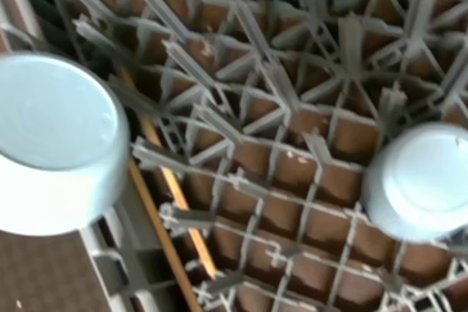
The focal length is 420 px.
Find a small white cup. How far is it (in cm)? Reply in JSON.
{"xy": [31, 134], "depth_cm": 23.5}
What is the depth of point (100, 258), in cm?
27.7
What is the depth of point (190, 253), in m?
0.349
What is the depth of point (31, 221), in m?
0.248
